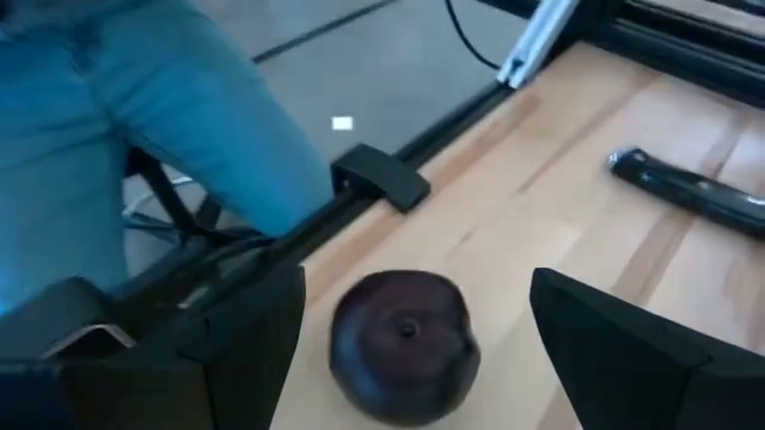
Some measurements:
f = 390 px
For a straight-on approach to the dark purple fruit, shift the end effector 0 cm left and 3 cm down.
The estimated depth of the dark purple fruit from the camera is 12 cm.
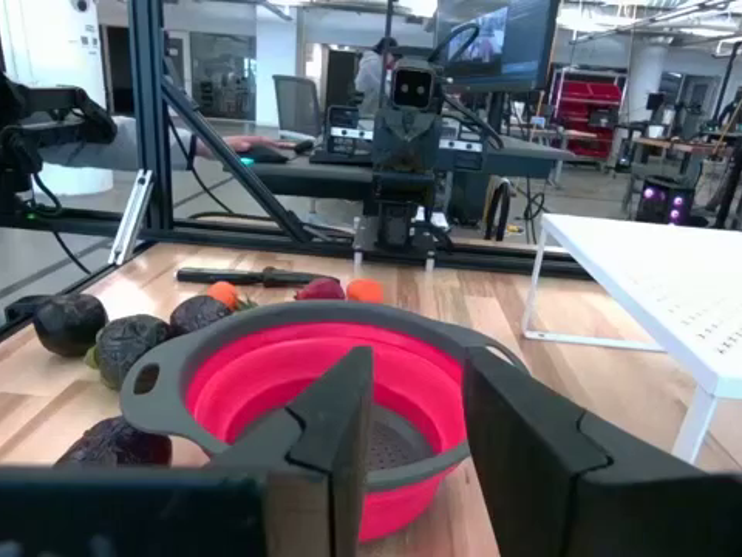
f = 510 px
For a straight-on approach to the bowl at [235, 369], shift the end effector 10 cm left and 12 cm down.
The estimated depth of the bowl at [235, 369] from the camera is 34 cm.
